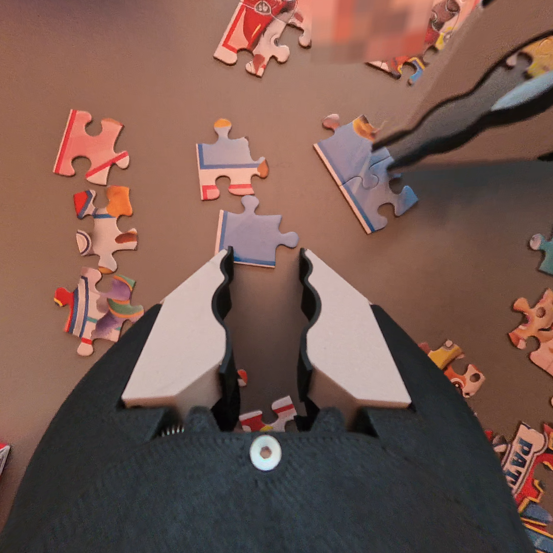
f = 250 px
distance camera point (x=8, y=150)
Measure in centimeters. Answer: approximately 14.8 centimeters
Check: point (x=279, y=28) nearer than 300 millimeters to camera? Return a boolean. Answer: true
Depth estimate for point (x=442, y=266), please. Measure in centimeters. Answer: approximately 16.3 centimeters
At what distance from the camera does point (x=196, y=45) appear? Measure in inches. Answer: approximately 6.3 inches
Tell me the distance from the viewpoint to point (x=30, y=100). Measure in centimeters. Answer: approximately 15.0 centimeters
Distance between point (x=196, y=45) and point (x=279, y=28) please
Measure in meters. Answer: approximately 0.054 meters
